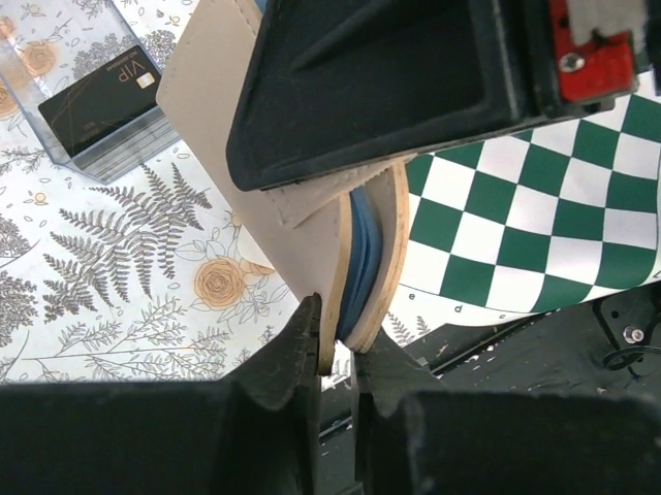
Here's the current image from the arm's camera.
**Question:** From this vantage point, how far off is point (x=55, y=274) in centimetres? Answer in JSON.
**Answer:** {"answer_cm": 35.4}

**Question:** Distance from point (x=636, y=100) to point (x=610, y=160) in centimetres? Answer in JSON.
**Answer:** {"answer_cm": 6.1}

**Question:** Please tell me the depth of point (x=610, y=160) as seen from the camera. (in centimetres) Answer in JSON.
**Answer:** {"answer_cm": 37.1}

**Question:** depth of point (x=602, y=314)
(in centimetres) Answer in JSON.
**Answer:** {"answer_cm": 35.2}

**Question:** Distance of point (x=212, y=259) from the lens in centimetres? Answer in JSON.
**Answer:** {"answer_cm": 35.8}

